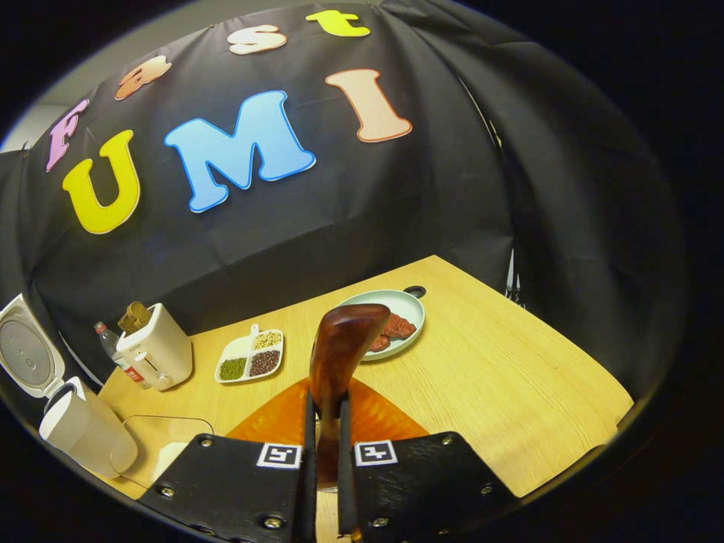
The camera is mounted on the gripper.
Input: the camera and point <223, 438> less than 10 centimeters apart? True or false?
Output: true
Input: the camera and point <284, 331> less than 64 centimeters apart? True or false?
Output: true
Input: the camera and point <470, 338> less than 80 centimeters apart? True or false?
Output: true
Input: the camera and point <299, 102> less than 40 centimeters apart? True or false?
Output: false
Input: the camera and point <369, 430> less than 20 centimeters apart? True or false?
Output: true
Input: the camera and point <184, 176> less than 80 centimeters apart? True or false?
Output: true
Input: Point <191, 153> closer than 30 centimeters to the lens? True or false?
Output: false
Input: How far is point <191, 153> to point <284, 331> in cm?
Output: 57.0 centimeters
